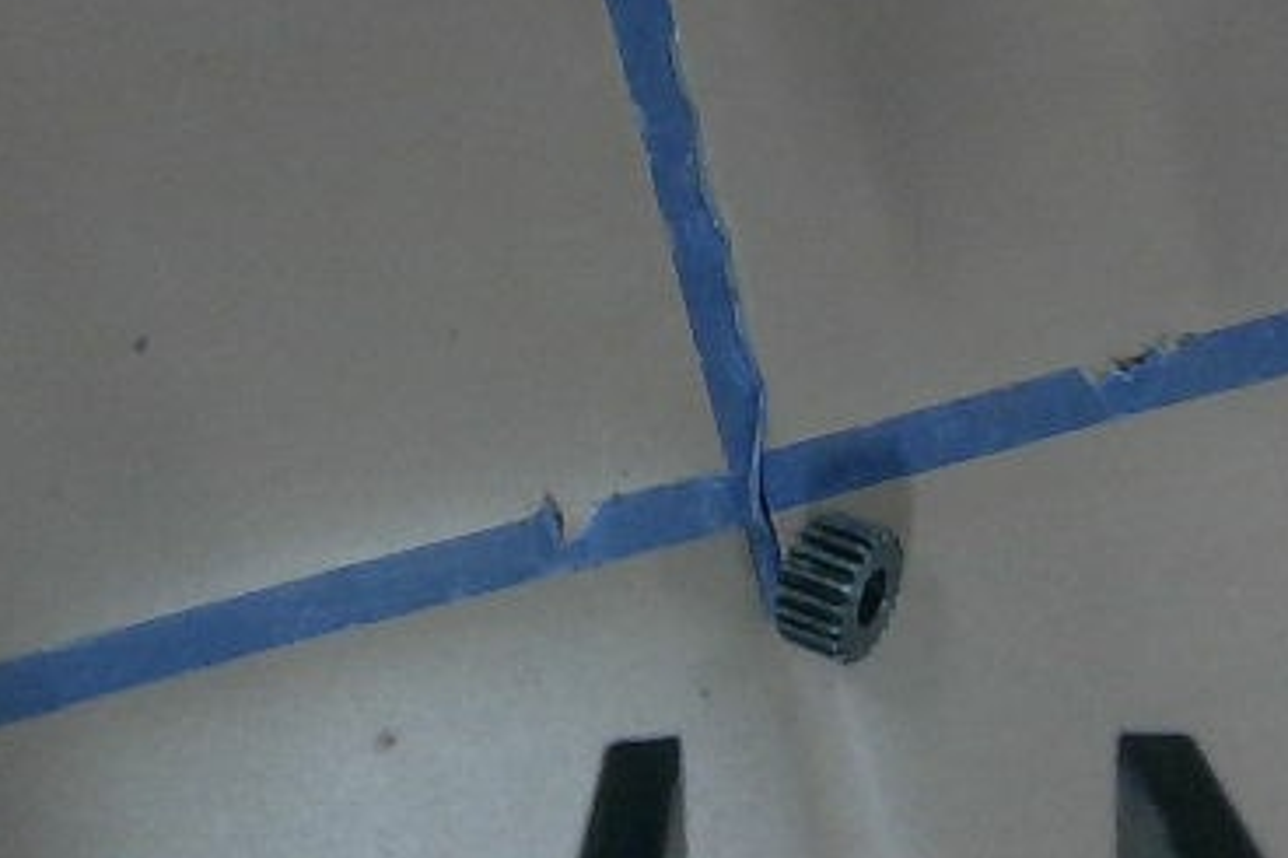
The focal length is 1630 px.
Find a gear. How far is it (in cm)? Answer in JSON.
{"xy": [845, 562], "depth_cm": 25.8}
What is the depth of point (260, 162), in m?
0.265
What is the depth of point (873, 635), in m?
0.263
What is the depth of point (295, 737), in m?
0.267
